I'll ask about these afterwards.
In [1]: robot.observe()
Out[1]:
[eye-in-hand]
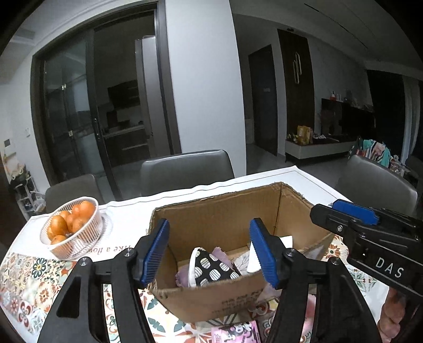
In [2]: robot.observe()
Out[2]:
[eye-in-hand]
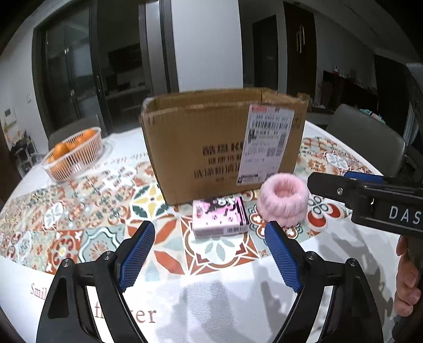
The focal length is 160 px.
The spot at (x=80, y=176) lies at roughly 0.36 m from the camera.
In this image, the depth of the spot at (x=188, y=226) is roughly 0.23 m.
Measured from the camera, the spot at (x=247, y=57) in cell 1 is 2.77 m away.
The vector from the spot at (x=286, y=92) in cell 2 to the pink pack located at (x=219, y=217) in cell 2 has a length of 2.73 m.
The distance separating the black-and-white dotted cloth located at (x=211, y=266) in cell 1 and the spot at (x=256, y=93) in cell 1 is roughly 3.47 m.
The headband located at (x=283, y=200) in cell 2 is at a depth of 0.19 m.
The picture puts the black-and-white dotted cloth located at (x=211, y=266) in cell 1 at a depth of 0.24 m.
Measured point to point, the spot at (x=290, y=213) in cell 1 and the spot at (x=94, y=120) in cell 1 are 1.59 m apart.
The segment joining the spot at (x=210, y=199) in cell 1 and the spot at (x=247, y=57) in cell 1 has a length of 3.79 m.
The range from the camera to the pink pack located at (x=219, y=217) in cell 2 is 0.20 m.
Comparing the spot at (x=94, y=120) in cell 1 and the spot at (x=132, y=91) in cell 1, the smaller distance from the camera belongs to the spot at (x=94, y=120) in cell 1.
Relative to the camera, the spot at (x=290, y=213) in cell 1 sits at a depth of 0.26 m.
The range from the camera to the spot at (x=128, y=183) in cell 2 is 0.32 m.
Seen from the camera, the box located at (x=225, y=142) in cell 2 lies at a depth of 0.20 m.
